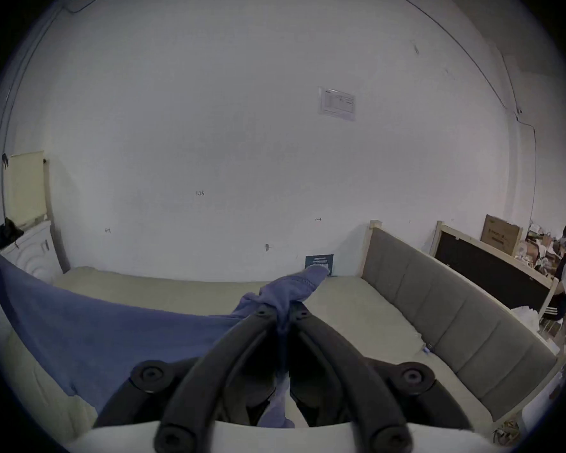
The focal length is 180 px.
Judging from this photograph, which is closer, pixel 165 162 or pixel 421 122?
pixel 165 162

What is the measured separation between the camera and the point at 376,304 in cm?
73.5

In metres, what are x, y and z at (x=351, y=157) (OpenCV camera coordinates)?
(0.372, -0.372, 0.891)

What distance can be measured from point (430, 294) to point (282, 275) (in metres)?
0.765

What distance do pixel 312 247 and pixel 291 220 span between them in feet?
0.679

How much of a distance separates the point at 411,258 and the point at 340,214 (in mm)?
452

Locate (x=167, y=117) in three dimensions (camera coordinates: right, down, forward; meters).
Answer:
(-0.562, -0.523, 0.661)

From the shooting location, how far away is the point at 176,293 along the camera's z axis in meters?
0.769

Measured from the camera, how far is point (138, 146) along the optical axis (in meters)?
0.666

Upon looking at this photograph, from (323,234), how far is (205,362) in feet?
3.201

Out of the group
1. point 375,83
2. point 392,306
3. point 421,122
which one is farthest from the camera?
point 421,122

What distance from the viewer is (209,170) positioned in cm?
78.5

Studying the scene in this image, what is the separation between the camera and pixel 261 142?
792 mm

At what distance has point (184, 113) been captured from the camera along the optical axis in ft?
2.209

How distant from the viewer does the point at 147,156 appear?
27.34 inches

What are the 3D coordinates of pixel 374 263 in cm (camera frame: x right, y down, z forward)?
(50.2, 20.4, 90.4)

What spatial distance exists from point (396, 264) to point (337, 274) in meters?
0.426

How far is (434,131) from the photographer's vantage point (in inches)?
36.35

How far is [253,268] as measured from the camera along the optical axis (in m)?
0.973

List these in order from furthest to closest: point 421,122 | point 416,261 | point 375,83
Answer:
point 421,122
point 375,83
point 416,261

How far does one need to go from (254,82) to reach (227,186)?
53.9 cm
